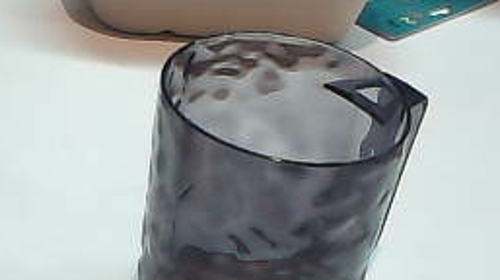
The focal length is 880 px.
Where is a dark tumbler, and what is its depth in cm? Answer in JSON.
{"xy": [283, 137], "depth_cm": 31.2}
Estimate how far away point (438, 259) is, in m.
0.356
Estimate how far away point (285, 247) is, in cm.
24.6
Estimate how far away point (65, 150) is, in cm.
38.5
